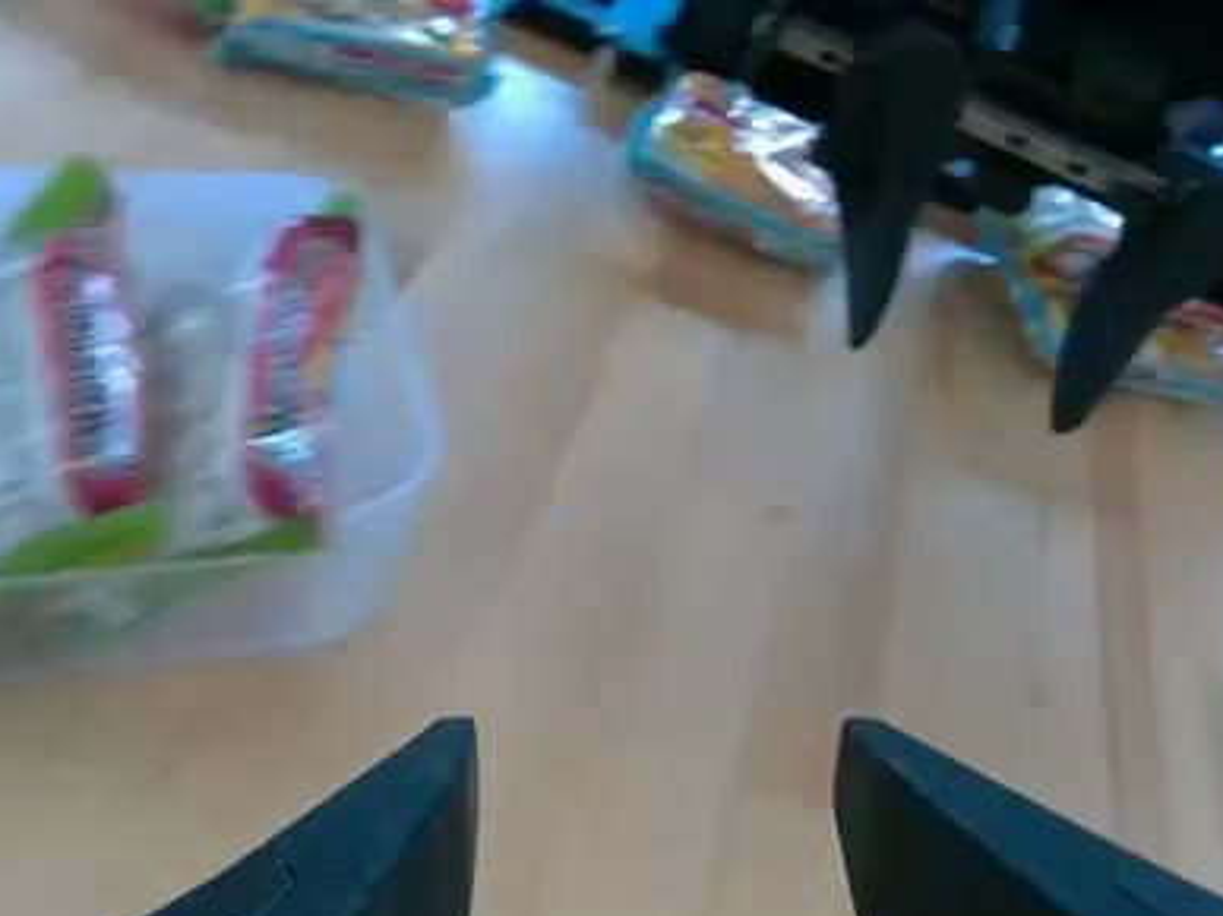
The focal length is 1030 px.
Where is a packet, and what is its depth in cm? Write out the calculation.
Location: (399, 48)
Edges: (216, 53), (488, 53)
Apparent span = 488 - 216 = 272 px
Actual span ≈ 13.5 cm
Distance = focal length * actual span / apparent span = 1030 * 13.5 / 272 = 51.1 cm
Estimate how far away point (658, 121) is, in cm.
51.2
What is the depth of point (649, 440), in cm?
42.7
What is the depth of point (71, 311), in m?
0.28
